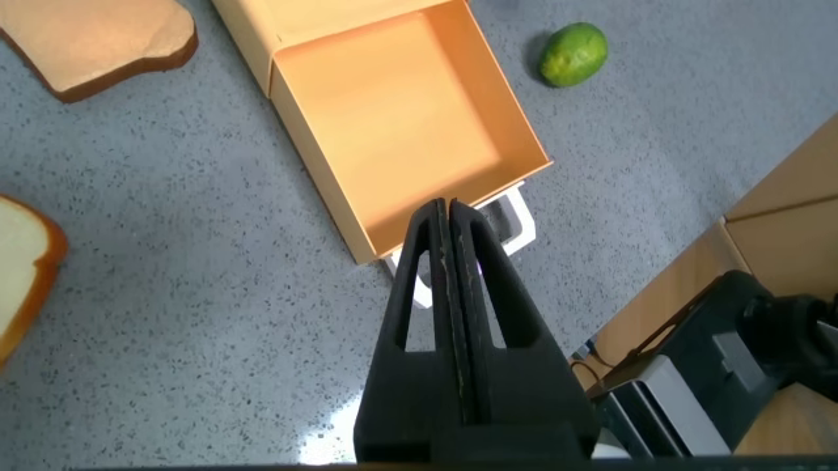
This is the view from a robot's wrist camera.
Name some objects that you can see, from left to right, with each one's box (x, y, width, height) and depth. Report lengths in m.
bread slice: [0, 0, 198, 102], 0.304 m
open cardboard box: [216, 0, 335, 263], 0.407 m
white plastic object: [385, 182, 151, 127], 0.401 m
green lime: [539, 22, 69, 64], 0.449 m

